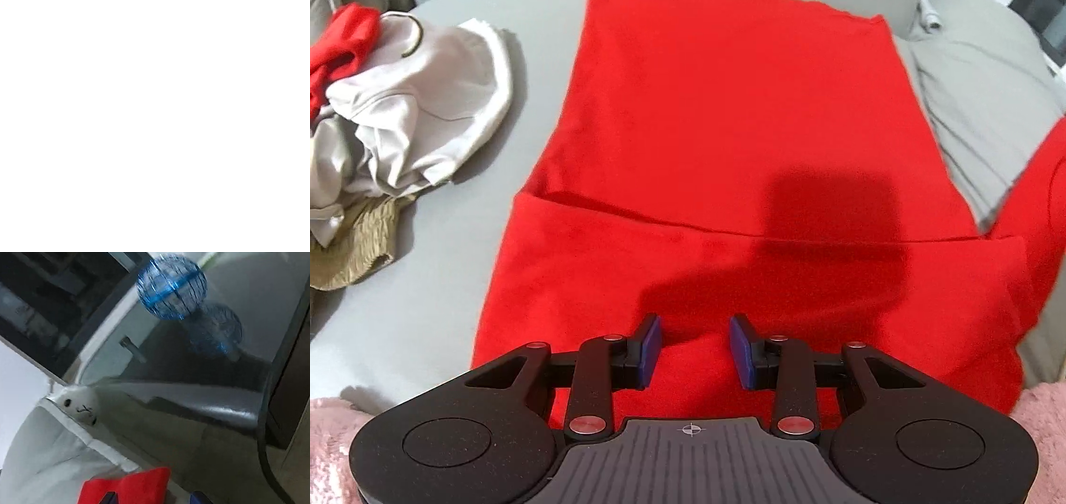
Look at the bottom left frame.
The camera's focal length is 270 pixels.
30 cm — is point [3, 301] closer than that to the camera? Nope
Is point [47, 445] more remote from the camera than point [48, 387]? Nope
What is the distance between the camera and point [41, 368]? Roughly 55.6 cm.
